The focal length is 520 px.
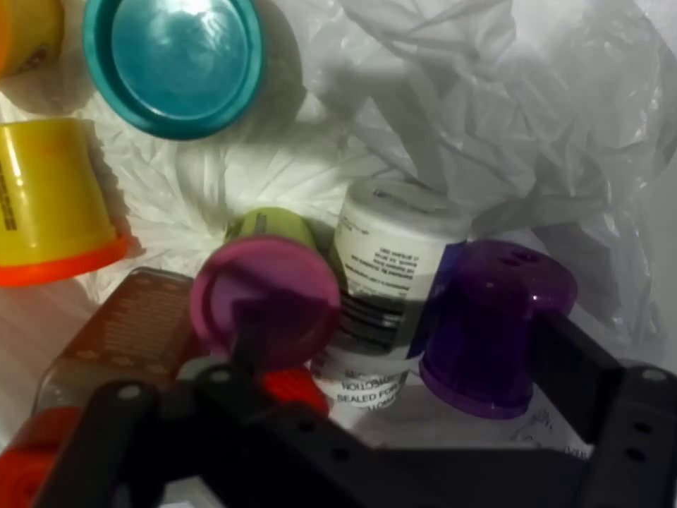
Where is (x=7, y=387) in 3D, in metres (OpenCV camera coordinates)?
(-0.112, 0.045, 0.167)

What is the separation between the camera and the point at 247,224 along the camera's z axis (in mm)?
194

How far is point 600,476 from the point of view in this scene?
8.1 centimetres

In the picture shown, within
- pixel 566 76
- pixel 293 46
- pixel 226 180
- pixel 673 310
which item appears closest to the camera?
pixel 566 76

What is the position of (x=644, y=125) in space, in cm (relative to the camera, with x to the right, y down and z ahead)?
(9.2, -3.9, 16.3)

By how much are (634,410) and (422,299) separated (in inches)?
3.45

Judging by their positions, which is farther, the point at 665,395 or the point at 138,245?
the point at 138,245

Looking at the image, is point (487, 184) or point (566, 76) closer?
point (566, 76)

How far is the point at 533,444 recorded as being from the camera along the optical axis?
0.673ft

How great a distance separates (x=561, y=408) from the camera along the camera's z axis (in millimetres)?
147

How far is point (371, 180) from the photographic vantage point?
204 mm

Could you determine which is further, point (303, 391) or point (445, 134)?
point (303, 391)

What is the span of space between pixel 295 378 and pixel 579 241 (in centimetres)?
12.4

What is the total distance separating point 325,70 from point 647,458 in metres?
0.15

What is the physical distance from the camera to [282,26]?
17.7cm

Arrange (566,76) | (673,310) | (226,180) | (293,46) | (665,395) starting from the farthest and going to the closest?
1. (673,310)
2. (226,180)
3. (293,46)
4. (566,76)
5. (665,395)

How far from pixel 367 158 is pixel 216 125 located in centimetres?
7.1

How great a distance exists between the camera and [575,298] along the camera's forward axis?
19.7 cm

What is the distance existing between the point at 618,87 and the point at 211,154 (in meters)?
0.14

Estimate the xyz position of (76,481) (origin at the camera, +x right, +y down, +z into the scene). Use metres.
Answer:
(-0.043, 0.037, 0.081)

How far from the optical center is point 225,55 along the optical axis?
144 mm

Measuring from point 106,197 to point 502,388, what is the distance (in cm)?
17.2

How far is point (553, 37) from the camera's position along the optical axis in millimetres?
156
